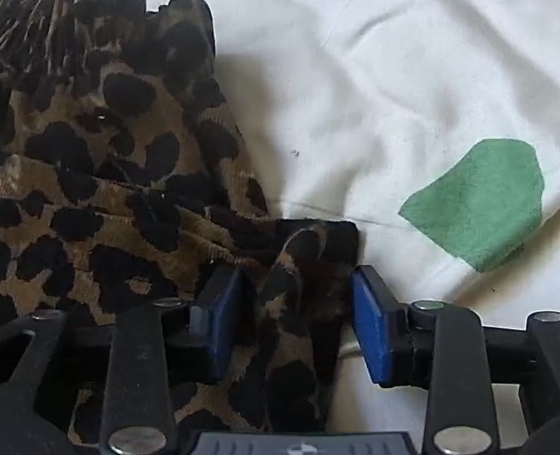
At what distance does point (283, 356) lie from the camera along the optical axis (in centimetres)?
12.6

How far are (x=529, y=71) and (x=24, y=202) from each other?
15.7cm

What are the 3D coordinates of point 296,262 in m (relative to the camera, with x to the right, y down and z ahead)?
(0.004, 0.009, 0.139)

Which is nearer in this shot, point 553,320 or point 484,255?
point 553,320

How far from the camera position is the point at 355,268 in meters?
0.14

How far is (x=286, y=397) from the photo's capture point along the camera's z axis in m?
0.13

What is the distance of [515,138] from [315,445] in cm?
12.0

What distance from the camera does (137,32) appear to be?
0.585ft

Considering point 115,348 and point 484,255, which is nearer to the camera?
point 115,348

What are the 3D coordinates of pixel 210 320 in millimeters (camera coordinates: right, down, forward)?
(-13, 17, 101)

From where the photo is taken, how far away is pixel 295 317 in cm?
12.9

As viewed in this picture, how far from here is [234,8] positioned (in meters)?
0.23

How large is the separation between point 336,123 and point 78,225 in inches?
3.65

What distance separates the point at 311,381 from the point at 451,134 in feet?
0.28

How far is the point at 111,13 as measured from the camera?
178 millimetres

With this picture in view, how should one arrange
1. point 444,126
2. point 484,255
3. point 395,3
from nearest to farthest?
point 484,255 → point 444,126 → point 395,3

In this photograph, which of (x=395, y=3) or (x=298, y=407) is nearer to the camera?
(x=298, y=407)

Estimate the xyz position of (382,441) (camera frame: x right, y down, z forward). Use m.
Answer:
(0.012, 0.026, 0.062)

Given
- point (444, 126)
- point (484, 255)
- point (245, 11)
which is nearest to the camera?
point (484, 255)

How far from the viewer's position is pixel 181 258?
142 mm

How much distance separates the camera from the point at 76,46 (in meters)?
0.18

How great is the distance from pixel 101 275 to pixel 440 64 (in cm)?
12.6
